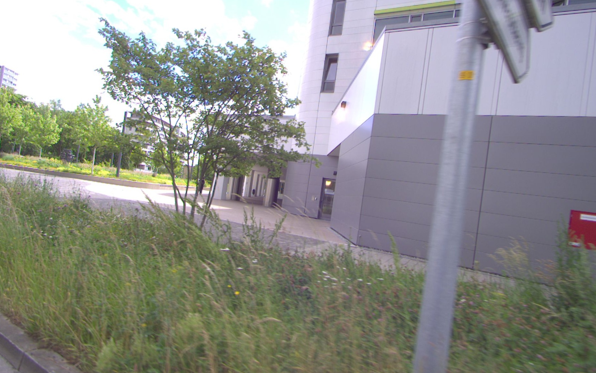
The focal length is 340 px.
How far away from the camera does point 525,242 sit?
7.48 meters

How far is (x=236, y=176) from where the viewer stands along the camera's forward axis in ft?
22.8

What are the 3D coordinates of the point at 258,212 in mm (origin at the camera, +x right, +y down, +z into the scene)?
(-2184, 1391, 18459)

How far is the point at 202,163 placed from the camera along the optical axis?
534cm

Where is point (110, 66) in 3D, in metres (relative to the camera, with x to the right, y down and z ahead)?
(-2.87, -1.76, 5.14)

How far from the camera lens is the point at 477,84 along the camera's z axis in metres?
1.78

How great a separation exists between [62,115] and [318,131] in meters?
55.6

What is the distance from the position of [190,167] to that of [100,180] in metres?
23.1

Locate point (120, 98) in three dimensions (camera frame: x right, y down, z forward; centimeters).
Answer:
(-291, -138, 551)

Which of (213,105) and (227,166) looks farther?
(227,166)

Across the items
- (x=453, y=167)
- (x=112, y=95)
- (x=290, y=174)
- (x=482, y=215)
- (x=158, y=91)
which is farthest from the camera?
(x=290, y=174)

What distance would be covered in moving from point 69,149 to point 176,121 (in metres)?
65.0

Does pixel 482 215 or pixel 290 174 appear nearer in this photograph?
pixel 482 215

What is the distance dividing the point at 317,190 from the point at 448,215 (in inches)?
694

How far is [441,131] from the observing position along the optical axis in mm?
8456

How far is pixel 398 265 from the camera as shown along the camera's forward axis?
24.4 ft

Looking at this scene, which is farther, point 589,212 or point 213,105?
point 589,212

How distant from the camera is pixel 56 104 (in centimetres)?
5486

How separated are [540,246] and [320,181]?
12.7 metres

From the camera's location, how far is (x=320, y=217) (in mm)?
19361

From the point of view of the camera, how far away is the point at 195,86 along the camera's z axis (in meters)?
5.37

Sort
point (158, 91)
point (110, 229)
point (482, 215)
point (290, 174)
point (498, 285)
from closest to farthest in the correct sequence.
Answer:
point (158, 91), point (110, 229), point (498, 285), point (482, 215), point (290, 174)

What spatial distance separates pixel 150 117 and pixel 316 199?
14.1 metres
